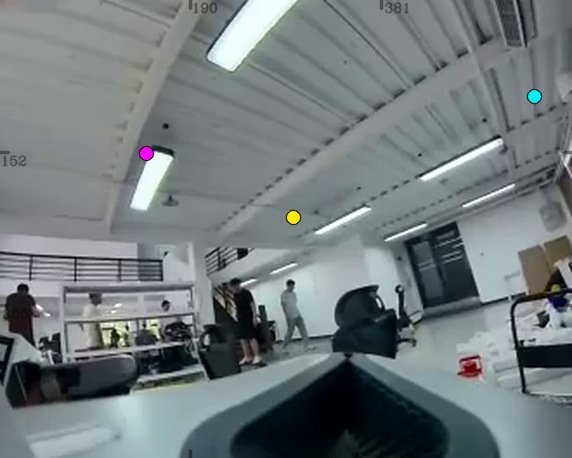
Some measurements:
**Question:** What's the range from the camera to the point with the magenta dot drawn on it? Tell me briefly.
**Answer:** Roughly 267 cm from the viewpoint.

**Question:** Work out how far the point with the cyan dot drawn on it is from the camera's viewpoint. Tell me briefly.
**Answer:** It's roughly 208 cm from the lens.

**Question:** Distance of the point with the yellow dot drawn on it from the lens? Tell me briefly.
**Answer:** 477 cm from the camera.

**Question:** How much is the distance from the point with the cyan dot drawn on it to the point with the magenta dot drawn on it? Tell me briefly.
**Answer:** About 458 cm, straight-line.

